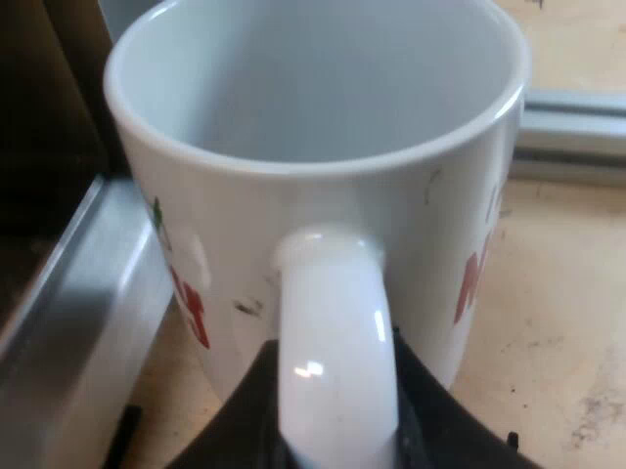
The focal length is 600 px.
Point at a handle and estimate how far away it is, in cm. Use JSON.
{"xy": [337, 393], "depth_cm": 8.1}
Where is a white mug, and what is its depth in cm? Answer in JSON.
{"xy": [318, 146], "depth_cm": 18.6}
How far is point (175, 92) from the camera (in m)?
0.152
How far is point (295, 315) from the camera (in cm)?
9.2
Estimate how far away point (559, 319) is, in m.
0.237
